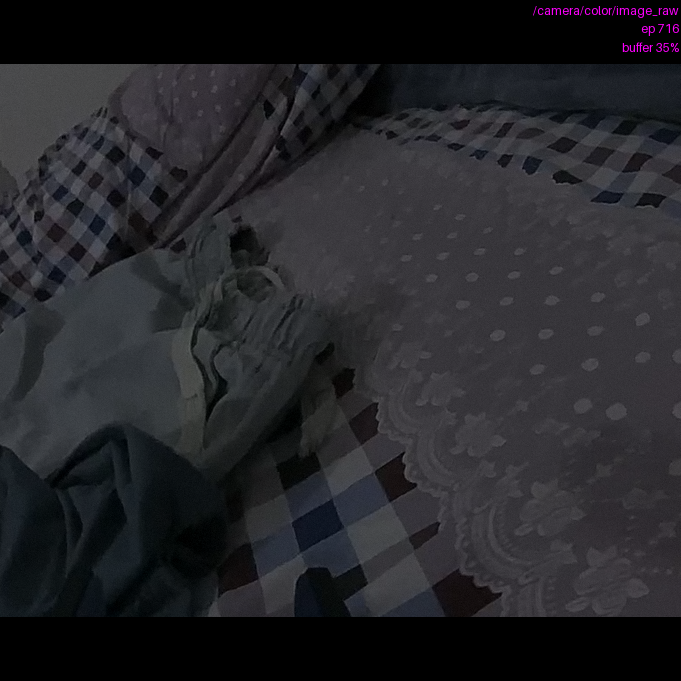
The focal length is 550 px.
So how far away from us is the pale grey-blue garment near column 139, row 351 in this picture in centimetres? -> about 41.3cm
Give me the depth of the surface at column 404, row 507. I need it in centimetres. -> about 24.5cm
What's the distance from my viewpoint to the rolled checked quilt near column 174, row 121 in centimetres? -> about 72.8cm
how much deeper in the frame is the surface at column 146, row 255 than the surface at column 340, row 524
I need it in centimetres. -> about 37.5cm
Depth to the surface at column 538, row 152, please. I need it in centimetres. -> about 47.5cm
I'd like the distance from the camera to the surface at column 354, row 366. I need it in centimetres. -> about 35.5cm
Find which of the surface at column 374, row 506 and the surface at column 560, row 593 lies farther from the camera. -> the surface at column 374, row 506
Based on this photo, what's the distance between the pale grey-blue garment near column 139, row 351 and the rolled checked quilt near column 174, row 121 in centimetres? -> about 46.4cm
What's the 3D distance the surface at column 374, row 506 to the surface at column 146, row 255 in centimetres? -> about 48.8cm
